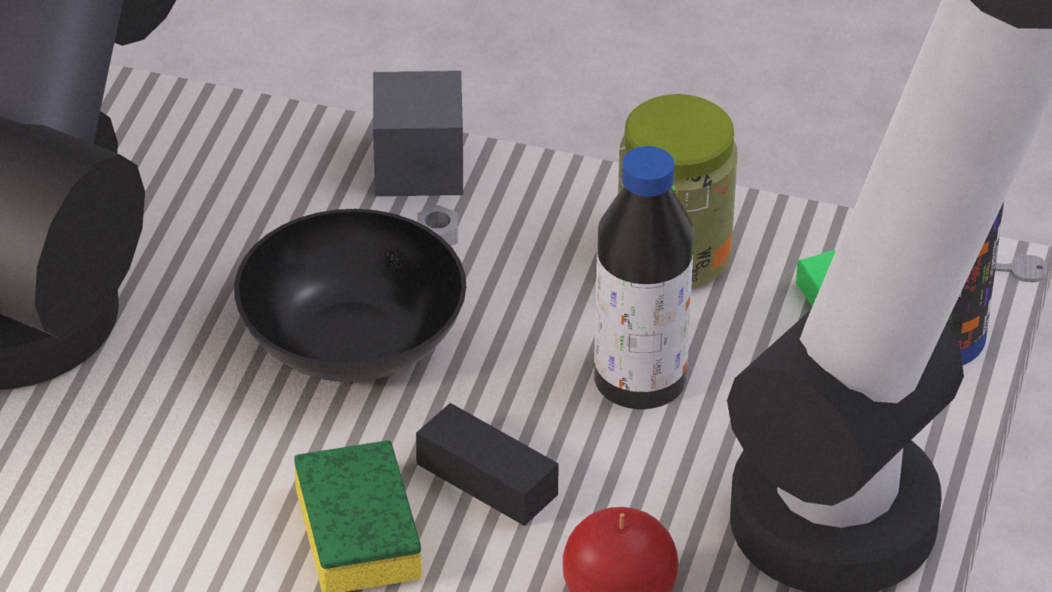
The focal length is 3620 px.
Of pixel (1008, 210) and the bottle at pixel (643, 286), the lower depth value goes to the bottle at pixel (643, 286).
From the lens, the cube at pixel (418, 133) is about 2.32 m away.
Relative to the camera, the block at pixel (487, 463) sits at a depth of 2.14 m.
The camera is separated from pixel (919, 460) by 2.13 m.
From the nut at pixel (441, 220) to the cube at pixel (418, 133) it is 0.06 m.
Pixel (989, 321) appears at a camera distance of 2.27 m.
